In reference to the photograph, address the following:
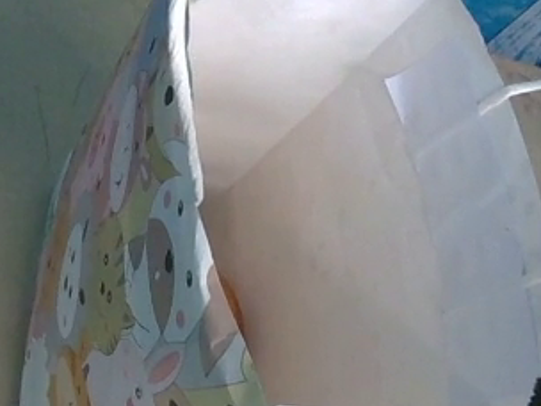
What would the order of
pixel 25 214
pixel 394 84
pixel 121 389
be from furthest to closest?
1. pixel 25 214
2. pixel 394 84
3. pixel 121 389

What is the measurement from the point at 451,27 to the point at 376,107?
5.7 centimetres

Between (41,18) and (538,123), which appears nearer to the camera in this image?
(41,18)

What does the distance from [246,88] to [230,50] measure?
0.110ft

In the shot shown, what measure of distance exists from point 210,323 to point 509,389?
0.425 feet

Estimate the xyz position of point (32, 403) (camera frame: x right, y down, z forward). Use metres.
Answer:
(-0.116, 0.098, 0.331)

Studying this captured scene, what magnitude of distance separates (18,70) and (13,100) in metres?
0.027

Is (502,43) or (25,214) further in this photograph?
(502,43)

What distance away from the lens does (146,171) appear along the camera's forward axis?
219 millimetres

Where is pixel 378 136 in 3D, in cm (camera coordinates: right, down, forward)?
(5.1, -3.3, 34.6)

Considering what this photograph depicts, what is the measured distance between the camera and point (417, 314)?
305 millimetres

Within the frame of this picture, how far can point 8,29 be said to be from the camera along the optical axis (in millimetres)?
494

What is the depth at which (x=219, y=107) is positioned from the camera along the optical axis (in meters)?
0.380

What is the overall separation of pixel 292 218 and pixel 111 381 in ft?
0.594

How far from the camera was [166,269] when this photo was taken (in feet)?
0.650

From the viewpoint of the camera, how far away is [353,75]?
1.170ft

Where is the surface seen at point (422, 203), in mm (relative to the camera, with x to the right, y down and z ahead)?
(65, 0, 314)

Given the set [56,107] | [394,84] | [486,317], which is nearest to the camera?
[486,317]

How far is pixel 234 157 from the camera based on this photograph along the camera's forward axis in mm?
430

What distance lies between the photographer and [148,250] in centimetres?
21.2

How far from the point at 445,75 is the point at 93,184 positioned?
15.7cm

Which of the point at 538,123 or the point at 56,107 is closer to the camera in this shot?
the point at 56,107

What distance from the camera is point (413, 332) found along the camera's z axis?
0.304m
